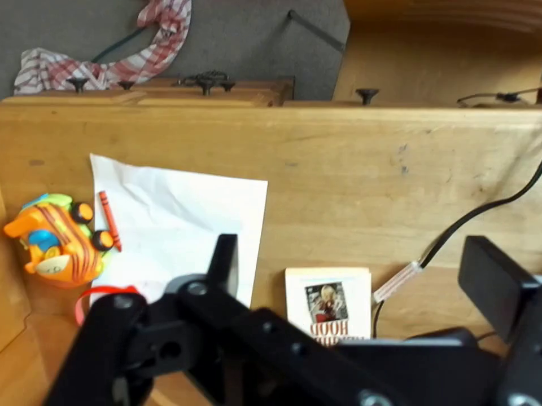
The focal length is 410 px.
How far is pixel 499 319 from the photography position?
13.2cm

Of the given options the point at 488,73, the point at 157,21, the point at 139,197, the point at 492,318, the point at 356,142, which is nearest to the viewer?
the point at 492,318

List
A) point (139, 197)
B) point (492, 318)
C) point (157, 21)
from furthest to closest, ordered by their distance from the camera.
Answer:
point (157, 21)
point (139, 197)
point (492, 318)

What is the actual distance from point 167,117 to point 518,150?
0.40m

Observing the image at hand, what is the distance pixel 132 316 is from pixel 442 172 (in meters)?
0.44

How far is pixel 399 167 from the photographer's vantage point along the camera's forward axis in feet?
1.56

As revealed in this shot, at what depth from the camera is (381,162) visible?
1.560ft

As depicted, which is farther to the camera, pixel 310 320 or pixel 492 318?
pixel 310 320

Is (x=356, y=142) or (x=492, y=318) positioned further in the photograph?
(x=356, y=142)

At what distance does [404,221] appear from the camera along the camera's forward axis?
497 mm

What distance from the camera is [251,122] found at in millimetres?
474

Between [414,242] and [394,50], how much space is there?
40.8 centimetres

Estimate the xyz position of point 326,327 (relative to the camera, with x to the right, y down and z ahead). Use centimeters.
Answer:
(7.1, 16.2, 53.8)

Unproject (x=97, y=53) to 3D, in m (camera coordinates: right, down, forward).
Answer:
(-0.495, -0.426, 1.183)

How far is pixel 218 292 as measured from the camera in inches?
4.48

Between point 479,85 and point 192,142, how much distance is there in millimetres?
563

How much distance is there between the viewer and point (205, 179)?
490 mm

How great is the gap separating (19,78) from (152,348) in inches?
53.27

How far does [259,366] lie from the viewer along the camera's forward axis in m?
0.09

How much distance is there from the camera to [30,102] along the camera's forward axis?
1.699 feet

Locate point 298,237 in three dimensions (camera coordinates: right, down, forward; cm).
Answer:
(3.5, 4.3, 51.7)

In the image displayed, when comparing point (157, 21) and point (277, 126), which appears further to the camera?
point (157, 21)

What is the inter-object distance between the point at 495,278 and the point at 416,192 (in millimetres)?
365
